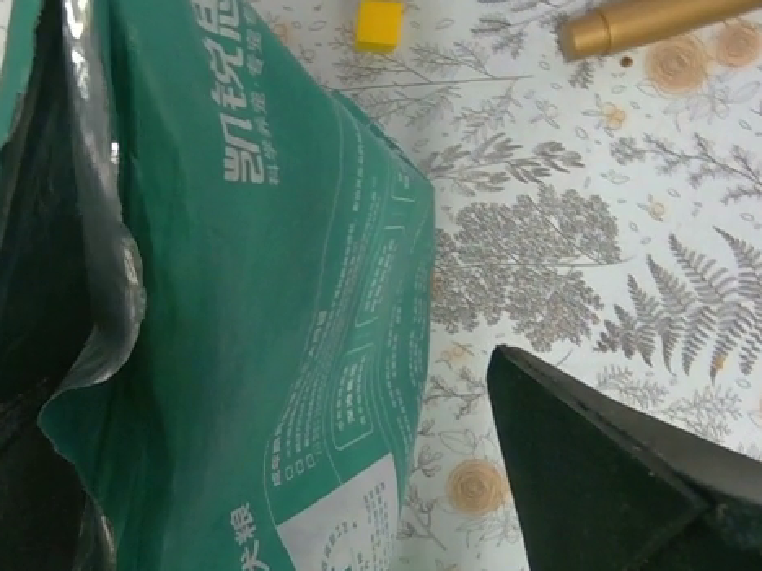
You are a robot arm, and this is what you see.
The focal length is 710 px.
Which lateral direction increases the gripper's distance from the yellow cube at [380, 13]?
Left.
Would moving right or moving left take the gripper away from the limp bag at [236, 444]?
Right.
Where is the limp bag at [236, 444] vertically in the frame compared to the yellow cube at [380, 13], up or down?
Down.
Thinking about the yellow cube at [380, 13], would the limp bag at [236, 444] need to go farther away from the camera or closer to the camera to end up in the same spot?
Farther.
